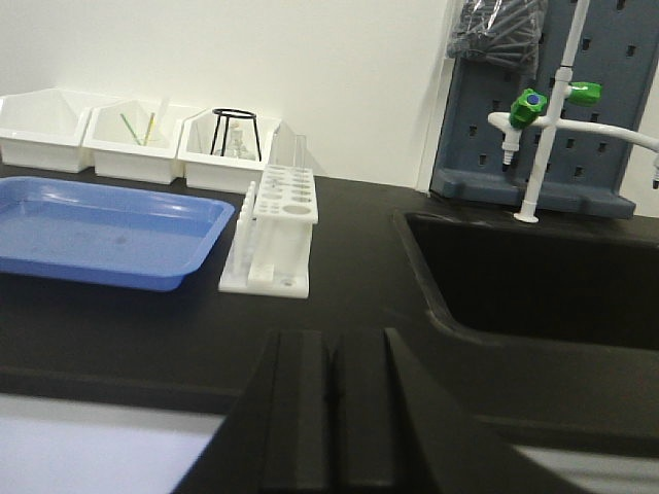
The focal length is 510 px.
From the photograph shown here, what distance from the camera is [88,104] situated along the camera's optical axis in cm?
105.5

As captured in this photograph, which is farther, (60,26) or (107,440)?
(60,26)

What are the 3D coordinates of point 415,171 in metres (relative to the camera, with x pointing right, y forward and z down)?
(0.195, 1.115, -0.132)

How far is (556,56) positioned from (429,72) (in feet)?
0.801

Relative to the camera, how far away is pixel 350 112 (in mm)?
1073

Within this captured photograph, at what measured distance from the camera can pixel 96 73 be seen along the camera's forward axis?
1.045m

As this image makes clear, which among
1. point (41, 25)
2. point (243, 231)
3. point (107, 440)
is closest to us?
point (107, 440)

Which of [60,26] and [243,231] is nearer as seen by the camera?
[243,231]

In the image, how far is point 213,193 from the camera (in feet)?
2.920

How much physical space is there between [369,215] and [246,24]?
46.8 centimetres

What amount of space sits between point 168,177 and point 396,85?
1.631 ft

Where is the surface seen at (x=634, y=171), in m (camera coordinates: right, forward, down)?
(0.678, 1.126, -0.133)

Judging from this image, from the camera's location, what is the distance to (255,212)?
0.531 m

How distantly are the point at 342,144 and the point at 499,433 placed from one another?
2.536 feet

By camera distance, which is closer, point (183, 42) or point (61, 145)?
point (61, 145)

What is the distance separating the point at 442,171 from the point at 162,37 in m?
0.628

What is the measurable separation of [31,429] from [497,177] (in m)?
0.938

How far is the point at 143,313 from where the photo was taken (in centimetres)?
49.3

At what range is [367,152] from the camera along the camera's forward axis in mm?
1101

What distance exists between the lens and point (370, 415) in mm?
90

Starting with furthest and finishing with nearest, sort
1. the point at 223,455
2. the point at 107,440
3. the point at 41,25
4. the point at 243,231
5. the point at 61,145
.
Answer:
1. the point at 41,25
2. the point at 61,145
3. the point at 243,231
4. the point at 107,440
5. the point at 223,455

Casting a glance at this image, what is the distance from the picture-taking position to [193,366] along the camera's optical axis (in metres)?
0.427

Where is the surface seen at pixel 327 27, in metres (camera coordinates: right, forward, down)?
(0.003, 1.018, -0.407)
